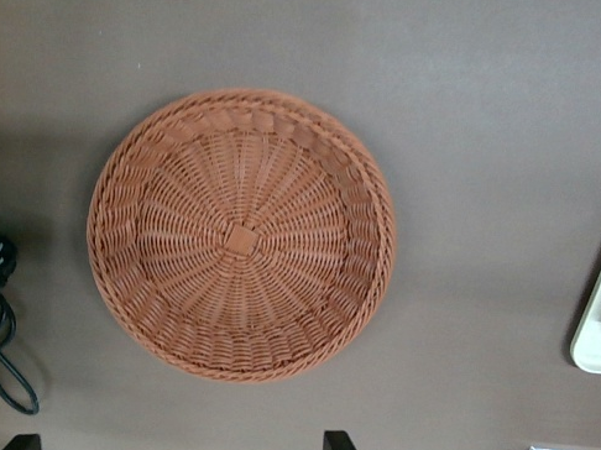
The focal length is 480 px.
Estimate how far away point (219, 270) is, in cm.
50.6
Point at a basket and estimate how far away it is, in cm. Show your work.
Location: (241, 220)
Opposite edges: (88, 235), (393, 235)
Apparent size = 393 - 88 = 305 px
Real size ≈ 28.7 cm
Distance = focal length · real size / apparent size = 480 · 28.7 / 305 = 45.2 cm
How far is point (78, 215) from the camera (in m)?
0.503
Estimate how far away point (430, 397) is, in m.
0.580
